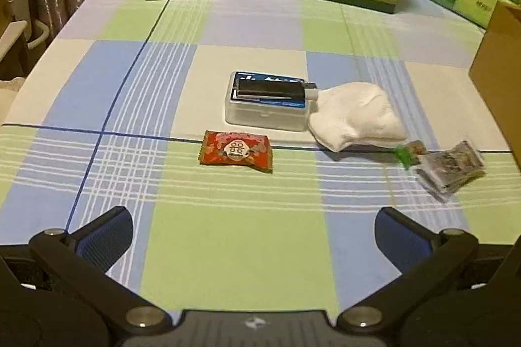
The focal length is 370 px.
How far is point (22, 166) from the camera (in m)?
0.312
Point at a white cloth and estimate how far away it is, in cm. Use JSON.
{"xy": [354, 112], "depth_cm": 35.0}
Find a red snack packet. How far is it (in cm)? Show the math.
Pixel: (221, 148)
Edges: (202, 146), (271, 154)
Apparent span = sqrt((271 - 202)^2 + (154 - 146)^2) = 69 px
Actual span ≈ 6.7 cm
Distance from the camera = focal length * actual span / apparent span = 370 * 6.7 / 69 = 35.9 cm
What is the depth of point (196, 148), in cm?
35.4
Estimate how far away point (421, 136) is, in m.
0.390
